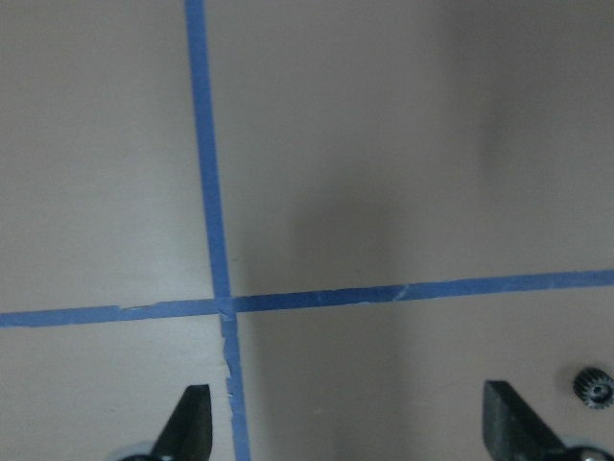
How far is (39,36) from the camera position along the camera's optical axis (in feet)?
0.78

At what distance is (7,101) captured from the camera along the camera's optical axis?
24.4 centimetres

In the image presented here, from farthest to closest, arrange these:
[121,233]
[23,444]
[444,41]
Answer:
[23,444]
[121,233]
[444,41]

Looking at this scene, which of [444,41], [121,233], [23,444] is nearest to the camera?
[444,41]

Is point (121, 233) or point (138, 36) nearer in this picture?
point (138, 36)

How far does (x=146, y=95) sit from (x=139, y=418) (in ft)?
0.65

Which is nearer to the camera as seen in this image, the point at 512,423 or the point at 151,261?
the point at 512,423

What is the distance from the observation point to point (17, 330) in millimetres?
270

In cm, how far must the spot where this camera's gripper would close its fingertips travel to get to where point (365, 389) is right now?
12.3

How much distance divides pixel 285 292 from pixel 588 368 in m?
0.19

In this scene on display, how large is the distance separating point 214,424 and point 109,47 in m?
0.23

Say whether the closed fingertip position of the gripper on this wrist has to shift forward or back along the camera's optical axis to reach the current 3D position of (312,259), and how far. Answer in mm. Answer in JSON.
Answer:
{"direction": "forward", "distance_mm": 98}

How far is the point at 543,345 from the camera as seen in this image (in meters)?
0.27

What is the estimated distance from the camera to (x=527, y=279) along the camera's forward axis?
10.19 inches

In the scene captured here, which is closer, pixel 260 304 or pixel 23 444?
pixel 260 304

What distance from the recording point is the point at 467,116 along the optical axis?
0.791 feet

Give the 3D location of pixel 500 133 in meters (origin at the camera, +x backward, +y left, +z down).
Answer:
(-0.242, -0.104, -0.054)

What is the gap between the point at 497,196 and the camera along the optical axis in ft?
0.82

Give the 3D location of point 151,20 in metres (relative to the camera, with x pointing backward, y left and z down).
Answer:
(-0.234, 0.083, -0.111)

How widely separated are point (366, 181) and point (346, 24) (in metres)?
0.08

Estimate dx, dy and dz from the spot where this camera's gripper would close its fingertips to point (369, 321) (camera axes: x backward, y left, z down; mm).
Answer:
(-105, -24, -4)

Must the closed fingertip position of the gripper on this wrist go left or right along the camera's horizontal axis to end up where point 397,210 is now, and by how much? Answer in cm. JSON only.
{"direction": "right", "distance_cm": 3.7}

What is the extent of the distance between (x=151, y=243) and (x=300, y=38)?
14.1 centimetres

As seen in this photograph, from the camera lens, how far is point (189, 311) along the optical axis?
0.873 ft

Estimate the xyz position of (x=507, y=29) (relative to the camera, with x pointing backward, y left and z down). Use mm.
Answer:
(-231, -103, -106)

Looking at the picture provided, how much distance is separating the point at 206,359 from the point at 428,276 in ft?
0.47

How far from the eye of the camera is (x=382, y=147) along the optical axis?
9.66 inches
